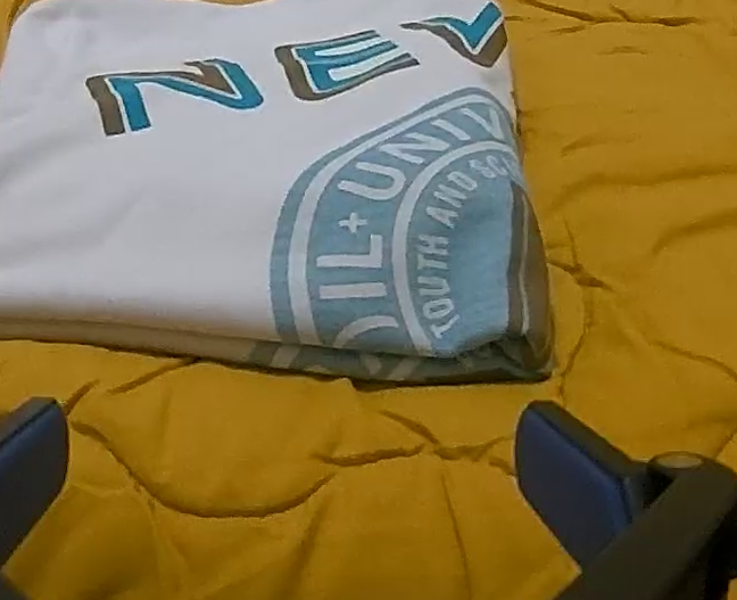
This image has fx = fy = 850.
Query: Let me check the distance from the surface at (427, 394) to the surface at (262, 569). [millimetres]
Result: Somewhere around 75 millimetres.
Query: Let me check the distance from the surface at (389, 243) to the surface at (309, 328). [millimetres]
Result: Somewhere around 38 millimetres.
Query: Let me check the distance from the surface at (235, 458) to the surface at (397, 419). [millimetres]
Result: Somewhere around 47 millimetres.
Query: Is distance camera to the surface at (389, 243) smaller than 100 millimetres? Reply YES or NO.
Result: NO
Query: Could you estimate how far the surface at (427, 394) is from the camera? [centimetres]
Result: 25.3 centimetres from the camera.
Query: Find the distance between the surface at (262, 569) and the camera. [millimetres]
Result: About 207 millimetres.
